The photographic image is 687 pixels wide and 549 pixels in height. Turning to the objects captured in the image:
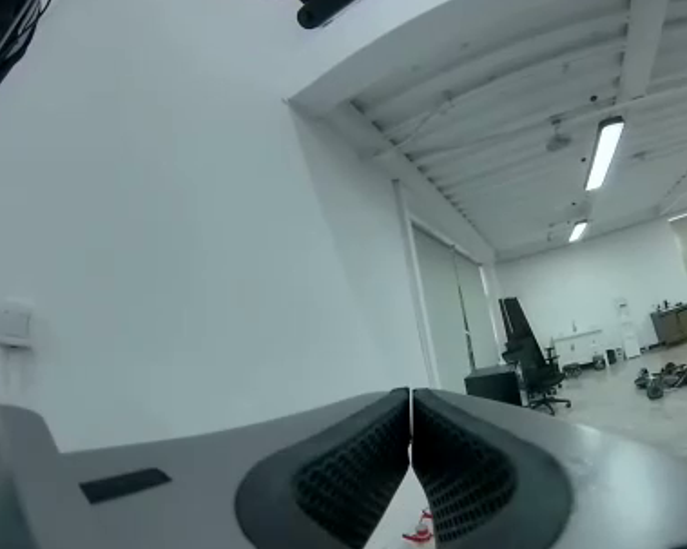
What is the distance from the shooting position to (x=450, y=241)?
3294mm

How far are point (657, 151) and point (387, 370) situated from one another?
148.81 inches

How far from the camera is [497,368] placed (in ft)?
6.212

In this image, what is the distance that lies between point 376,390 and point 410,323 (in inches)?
23.79

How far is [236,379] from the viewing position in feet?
2.733

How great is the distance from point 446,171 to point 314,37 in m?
1.664

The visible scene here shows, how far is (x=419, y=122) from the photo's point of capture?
1.742 meters

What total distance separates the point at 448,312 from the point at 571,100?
2.516m

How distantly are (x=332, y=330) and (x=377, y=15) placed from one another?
1.469m

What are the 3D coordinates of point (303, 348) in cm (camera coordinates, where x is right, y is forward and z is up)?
(-15.8, 106.6, -28.5)

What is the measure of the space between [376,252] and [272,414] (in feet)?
3.520

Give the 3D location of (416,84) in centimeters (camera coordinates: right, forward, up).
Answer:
(39.8, 142.4, 118.9)

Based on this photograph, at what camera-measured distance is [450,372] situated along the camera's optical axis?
2.684m

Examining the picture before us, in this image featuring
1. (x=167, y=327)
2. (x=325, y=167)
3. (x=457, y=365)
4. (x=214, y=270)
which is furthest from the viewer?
(x=457, y=365)

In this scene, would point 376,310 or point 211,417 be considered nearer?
point 211,417

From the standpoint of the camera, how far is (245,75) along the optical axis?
109.0 centimetres

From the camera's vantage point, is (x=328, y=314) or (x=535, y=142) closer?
(x=328, y=314)

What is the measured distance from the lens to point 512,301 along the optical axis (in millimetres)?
4268

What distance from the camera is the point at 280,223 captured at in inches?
44.08

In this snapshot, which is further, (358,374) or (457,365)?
(457,365)

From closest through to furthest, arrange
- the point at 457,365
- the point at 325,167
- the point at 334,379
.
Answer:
the point at 334,379 < the point at 325,167 < the point at 457,365

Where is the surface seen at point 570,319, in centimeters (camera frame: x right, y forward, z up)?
(395.9, 376.7, -90.8)

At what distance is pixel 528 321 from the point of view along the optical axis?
428.4 centimetres
